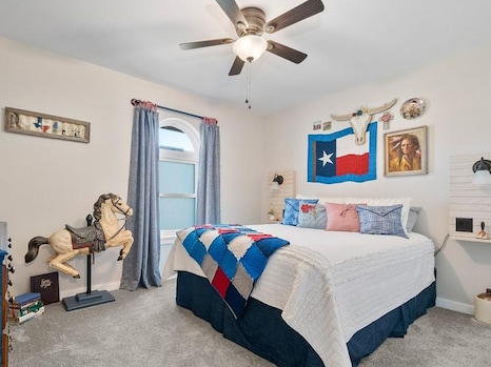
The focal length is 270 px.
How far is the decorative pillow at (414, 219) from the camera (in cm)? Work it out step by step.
Edge pixels: (416, 206), (408, 232)
True span ≈ 28.5 cm
Span in pixels = √((416 - 408)² + (232 - 206)²) = 27 px
Depth = focal length × true span / span in pixels = 270 × 28.5 / 27 = 285.0 cm
